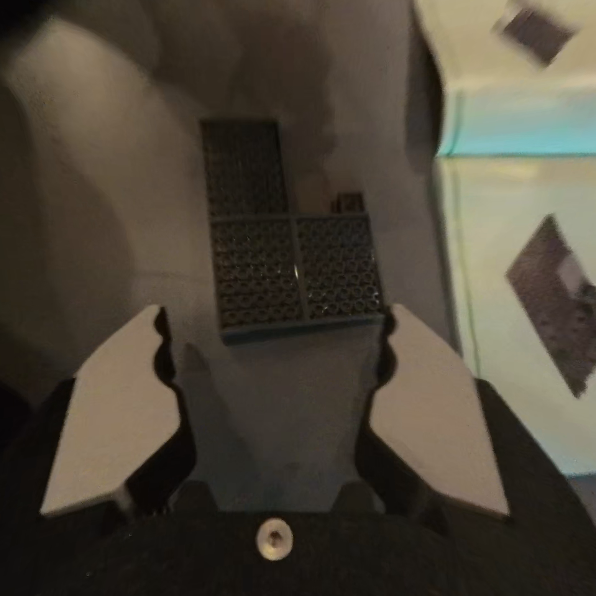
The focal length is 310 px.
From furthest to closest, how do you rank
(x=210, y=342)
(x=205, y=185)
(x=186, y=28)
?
(x=186, y=28), (x=205, y=185), (x=210, y=342)

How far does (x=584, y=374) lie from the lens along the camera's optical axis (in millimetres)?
196

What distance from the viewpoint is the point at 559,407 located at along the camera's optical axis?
190 mm

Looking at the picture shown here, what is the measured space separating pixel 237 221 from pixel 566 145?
0.22 metres

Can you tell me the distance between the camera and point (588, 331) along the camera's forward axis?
20.3 centimetres

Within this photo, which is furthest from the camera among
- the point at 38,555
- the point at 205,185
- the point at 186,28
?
the point at 186,28

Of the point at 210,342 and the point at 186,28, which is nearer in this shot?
the point at 210,342

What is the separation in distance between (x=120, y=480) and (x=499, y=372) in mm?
203

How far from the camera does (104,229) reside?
0.588 ft

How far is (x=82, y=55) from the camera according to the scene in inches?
8.02

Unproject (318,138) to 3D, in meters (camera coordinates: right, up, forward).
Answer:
(0.011, 0.102, 0.212)

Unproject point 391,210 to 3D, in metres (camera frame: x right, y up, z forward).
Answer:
(0.057, 0.054, 0.207)

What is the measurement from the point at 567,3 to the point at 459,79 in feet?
0.43

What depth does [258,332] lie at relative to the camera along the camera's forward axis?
0.18m

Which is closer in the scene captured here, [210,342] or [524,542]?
[524,542]

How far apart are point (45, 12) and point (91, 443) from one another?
0.29 m

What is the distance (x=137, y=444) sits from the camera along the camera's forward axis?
0.06 m

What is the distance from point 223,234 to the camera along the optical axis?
0.575ft

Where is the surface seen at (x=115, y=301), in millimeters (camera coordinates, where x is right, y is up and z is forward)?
(-107, -2, 171)

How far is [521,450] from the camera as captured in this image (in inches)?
2.71

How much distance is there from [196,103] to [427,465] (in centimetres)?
23.5

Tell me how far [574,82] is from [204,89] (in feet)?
0.77

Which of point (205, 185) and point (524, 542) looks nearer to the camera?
point (524, 542)
